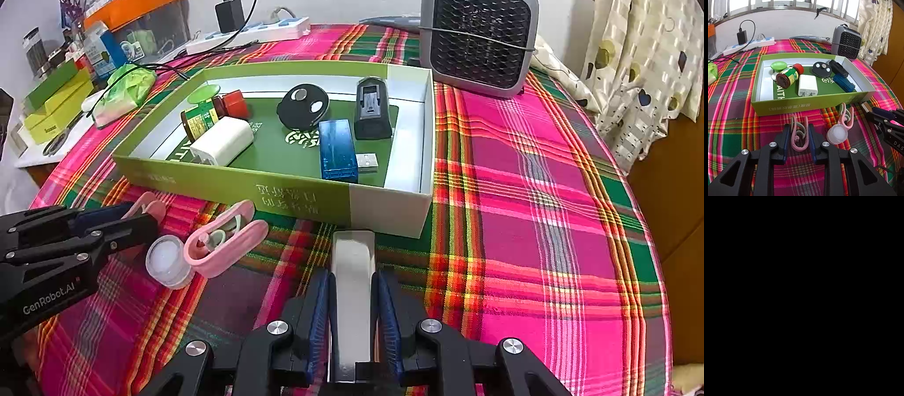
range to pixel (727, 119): 0.112 meters.
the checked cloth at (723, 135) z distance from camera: 0.092 meters.
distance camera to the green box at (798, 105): 0.129 meters.
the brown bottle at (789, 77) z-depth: 0.153 meters.
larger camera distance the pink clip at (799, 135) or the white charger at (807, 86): The white charger.
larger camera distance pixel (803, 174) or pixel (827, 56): Pixel (827, 56).
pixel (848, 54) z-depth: 0.286 meters.
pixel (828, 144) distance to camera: 0.078 meters.
